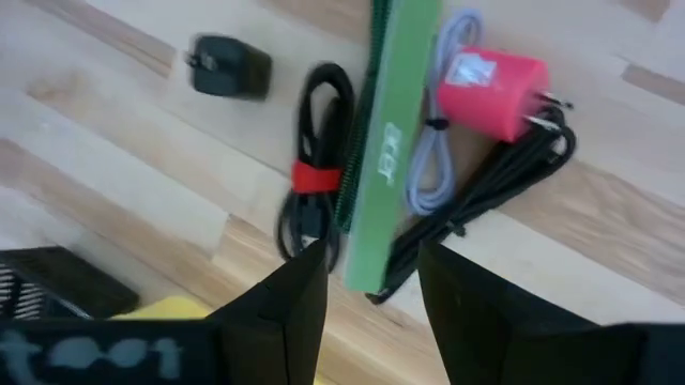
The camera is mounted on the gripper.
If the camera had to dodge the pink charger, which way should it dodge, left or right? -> left
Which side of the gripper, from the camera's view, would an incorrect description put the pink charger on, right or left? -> left
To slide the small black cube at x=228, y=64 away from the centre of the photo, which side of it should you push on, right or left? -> right
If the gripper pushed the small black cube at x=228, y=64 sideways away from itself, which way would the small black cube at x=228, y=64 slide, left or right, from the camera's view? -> left
